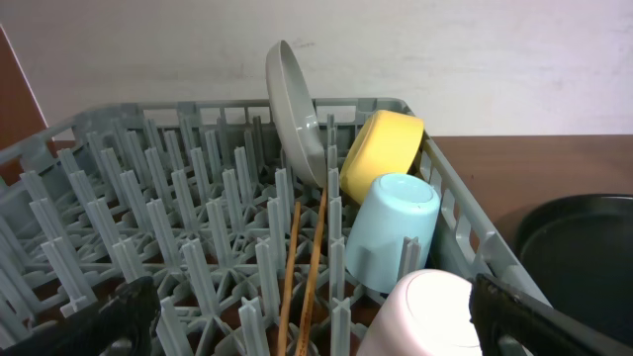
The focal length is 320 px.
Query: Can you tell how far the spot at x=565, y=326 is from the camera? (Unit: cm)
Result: Roughly 6.3 cm.
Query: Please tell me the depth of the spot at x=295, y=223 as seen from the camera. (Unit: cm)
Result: Roughly 36.1 cm.
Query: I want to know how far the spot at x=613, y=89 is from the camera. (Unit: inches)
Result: Roughly 22.3 in.
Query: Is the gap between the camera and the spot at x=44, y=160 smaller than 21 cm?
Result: No.
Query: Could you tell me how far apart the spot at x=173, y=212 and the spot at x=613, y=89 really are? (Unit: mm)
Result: Roughly 749 mm.
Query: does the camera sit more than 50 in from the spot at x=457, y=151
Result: No.
